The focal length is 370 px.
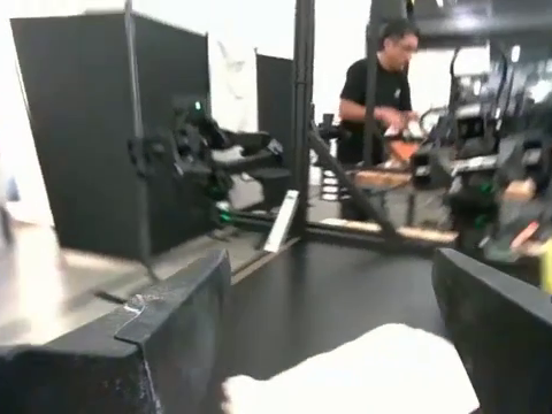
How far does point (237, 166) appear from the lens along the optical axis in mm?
898

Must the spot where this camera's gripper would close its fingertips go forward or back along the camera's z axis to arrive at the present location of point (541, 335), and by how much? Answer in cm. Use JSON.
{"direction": "back", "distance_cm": 4.6}

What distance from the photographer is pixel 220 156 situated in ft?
2.890

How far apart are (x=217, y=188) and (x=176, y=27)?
7.054ft

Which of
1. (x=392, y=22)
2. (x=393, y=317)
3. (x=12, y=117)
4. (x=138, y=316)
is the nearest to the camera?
(x=138, y=316)

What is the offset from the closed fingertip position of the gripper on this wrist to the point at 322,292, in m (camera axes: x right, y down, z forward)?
(0.053, 0.115, 0.467)

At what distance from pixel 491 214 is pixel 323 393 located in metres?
0.495

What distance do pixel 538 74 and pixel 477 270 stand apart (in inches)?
167.43

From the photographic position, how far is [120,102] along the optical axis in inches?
90.11

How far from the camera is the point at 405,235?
778mm

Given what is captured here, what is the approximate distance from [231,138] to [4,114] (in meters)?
2.710

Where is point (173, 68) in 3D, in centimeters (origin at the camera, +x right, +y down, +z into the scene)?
(-71.3, -96.7, 265.0)

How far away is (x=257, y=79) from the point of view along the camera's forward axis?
11.448ft

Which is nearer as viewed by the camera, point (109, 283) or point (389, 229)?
point (389, 229)

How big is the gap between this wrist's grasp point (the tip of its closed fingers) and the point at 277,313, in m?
0.428

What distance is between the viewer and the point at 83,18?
7.282 feet

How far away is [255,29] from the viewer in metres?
3.455

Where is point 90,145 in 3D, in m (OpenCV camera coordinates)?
(-1.135, -0.378, 2.371)

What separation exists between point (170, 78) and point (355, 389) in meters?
2.634

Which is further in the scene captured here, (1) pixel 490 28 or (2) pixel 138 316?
(1) pixel 490 28

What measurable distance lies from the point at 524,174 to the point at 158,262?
254.1 cm

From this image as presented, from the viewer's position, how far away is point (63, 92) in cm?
232.2

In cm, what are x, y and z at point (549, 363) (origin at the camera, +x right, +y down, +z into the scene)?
(4.7, 2.7, 6.0)

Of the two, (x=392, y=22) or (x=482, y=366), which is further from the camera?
(x=392, y=22)

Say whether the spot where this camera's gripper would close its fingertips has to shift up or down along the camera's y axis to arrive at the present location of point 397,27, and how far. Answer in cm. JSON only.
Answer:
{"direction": "up", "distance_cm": 94.7}

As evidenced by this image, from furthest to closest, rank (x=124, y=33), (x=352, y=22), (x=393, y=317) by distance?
(x=352, y=22)
(x=124, y=33)
(x=393, y=317)

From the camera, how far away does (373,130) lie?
76.51 inches
